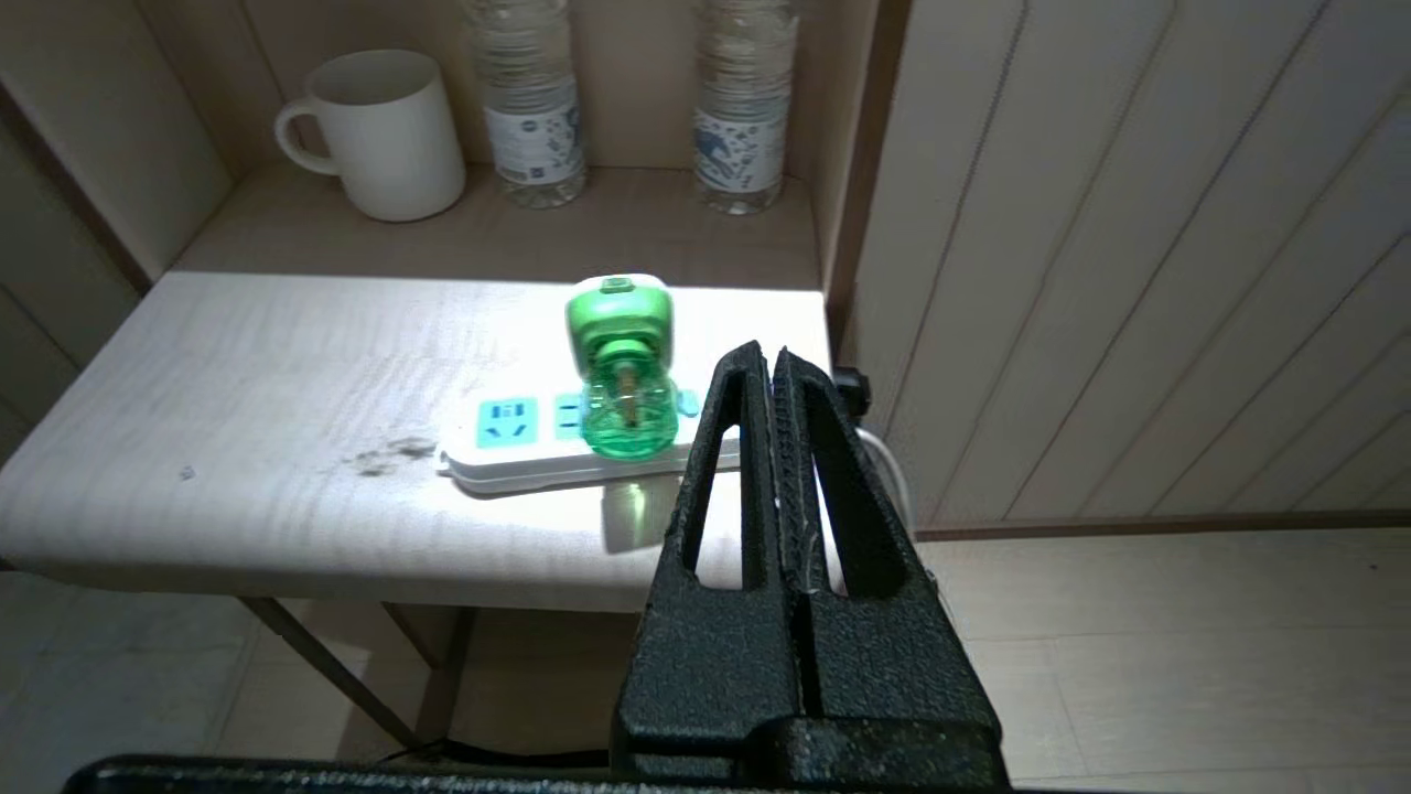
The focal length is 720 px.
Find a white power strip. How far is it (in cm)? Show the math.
Pixel: (516, 450)
Opposite edges: (567, 385), (575, 483)
Apparent span = √((575 - 567)² + (483 - 385)²) = 98 px
Physical span ≈ 5.5 cm
Distance from the camera = focal length × physical span / apparent span = 720 × 5.5 / 98 = 40.4 cm
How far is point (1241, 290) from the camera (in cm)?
76.3
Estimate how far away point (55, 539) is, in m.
0.38
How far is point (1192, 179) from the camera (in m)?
0.66
